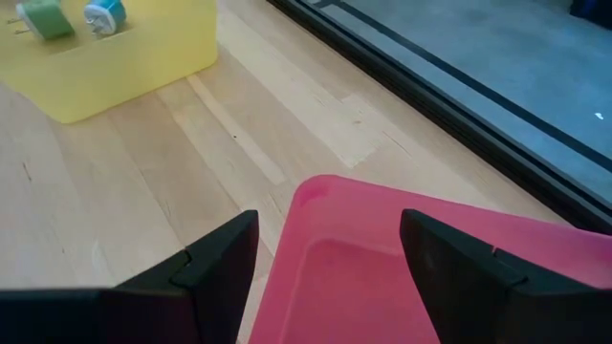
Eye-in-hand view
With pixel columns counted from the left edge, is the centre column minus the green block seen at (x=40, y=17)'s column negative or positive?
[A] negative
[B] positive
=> B
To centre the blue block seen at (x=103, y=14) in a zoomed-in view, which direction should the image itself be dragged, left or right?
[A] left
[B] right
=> B
